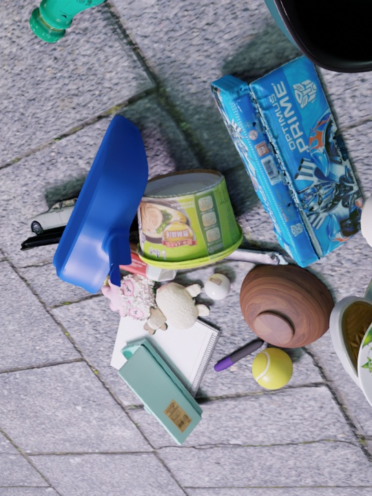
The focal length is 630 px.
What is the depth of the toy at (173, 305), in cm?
102.2
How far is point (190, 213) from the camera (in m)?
0.79
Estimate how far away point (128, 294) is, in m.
1.03
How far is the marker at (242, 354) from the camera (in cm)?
106.3
